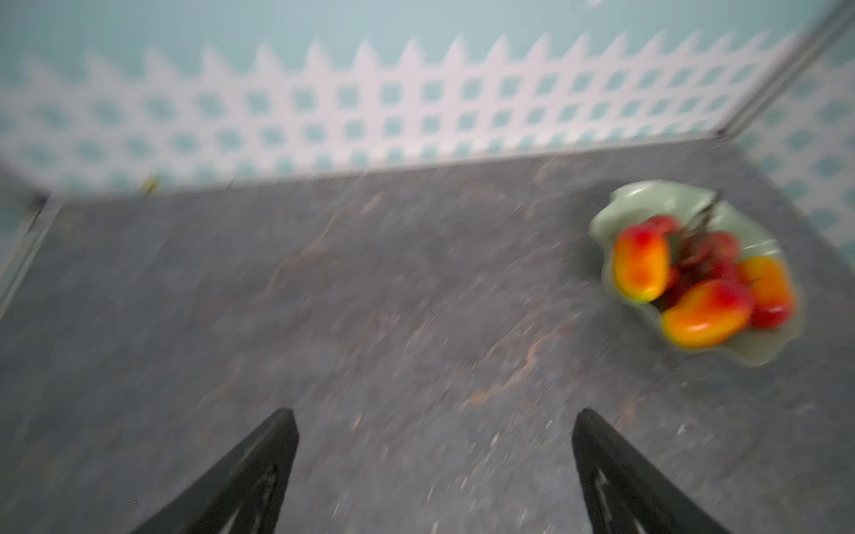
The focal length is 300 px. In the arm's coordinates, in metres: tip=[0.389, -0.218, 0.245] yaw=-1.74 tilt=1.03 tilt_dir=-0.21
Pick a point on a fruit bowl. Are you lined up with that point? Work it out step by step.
Fruit bowl: at (642, 199)
Spot straight below the gripper: (414, 451)
Error right in the picture ≈ 0.305 m
Error up in the picture ≈ 0.272 m
Picture right, in the arm's axes = (cos(yaw), sin(yaw)) = (cos(-1.74), sin(-1.74)) = (-0.168, -0.986)
Picture up, in the arm's axes = (-sin(yaw), cos(yaw)) = (0.986, -0.168)
Move = error right * picture right + error up * picture up = 0.305 * (-0.168, -0.986) + 0.272 * (0.986, -0.168) = (0.217, -0.346) m
Goal = tip + move = (0.389, -0.218) + (0.217, -0.346) = (0.606, -0.564) m
Distance to move = sqrt(0.217^2 + (-0.346)^2) = 0.408 m
Lined up (within 0.02 m)? 0.408 >= 0.02, so no
